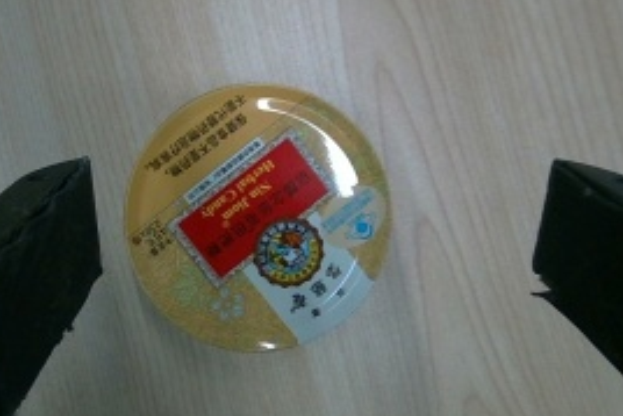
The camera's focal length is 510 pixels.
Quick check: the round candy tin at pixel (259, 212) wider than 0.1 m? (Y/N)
N.
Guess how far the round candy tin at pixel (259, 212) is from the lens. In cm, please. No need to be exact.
Roughly 13 cm.
